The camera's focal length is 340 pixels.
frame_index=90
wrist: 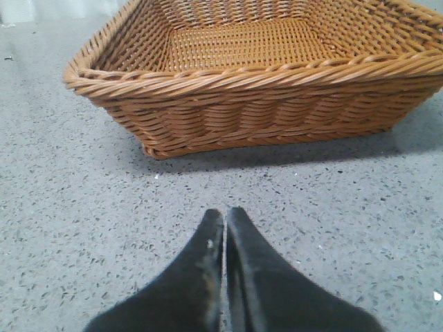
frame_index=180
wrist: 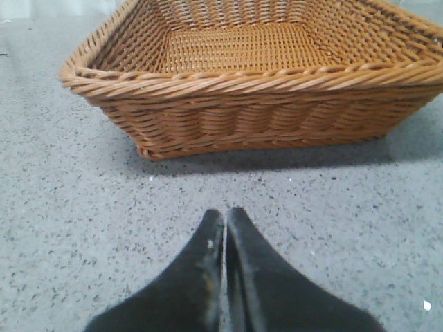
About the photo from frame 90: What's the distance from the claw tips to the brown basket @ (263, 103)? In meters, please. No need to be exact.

0.10 metres

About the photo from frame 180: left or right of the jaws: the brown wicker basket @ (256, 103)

Right

